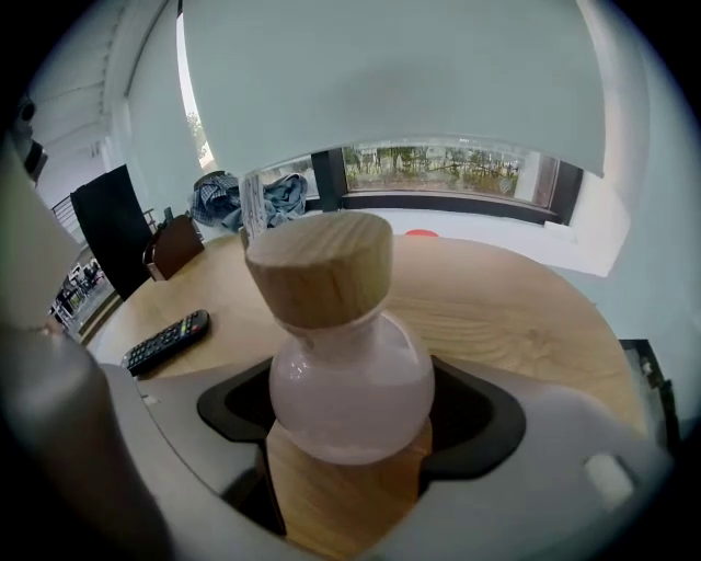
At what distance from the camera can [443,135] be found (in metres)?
0.317

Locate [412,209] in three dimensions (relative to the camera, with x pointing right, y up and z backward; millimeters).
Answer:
(223, 253, -574)

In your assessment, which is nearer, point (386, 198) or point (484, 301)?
point (484, 301)

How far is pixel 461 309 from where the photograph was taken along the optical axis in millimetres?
136

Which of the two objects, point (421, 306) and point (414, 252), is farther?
point (414, 252)

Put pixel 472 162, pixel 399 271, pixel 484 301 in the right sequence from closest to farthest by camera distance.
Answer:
pixel 484 301
pixel 399 271
pixel 472 162

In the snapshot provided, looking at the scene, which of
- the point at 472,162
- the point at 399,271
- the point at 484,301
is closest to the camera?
the point at 484,301

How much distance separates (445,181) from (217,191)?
876 millimetres

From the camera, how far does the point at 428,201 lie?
0.542 meters

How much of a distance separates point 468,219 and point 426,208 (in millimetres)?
160

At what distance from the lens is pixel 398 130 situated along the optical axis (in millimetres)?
357

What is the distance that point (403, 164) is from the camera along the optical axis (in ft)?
1.944

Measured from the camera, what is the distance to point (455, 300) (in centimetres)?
14.6

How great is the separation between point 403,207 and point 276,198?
1.708ft

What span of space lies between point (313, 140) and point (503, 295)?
65.1cm

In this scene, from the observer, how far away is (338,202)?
0.625 metres

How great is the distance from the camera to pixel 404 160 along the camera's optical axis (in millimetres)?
579

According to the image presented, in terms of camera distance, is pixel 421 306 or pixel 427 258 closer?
pixel 421 306

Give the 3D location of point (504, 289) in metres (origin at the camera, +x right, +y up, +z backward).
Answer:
(0.165, -0.014, -0.142)

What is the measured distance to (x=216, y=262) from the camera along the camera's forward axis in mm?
300

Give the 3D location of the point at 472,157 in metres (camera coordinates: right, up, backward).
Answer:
(0.461, 0.462, -0.469)

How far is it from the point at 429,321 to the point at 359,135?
1.764 ft

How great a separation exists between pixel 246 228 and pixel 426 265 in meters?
0.275
